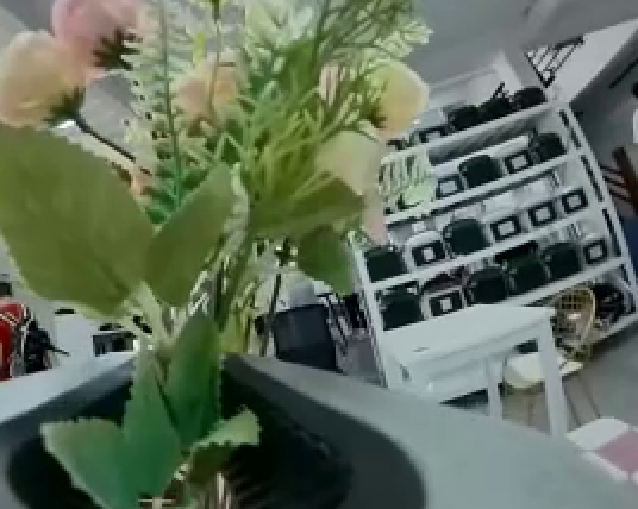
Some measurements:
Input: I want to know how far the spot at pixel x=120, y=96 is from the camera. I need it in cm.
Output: 217.4cm or so.
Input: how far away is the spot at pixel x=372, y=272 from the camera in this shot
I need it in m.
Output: 2.638m from the camera.
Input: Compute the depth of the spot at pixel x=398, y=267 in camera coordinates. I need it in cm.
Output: Maybe 263.7cm.
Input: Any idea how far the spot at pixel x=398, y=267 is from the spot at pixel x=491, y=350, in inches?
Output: I'd say 51.6in.
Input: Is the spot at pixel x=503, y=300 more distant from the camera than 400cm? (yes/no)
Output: no
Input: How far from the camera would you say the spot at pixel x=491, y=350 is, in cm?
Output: The camera is 135.3cm from the spot at pixel x=491, y=350.
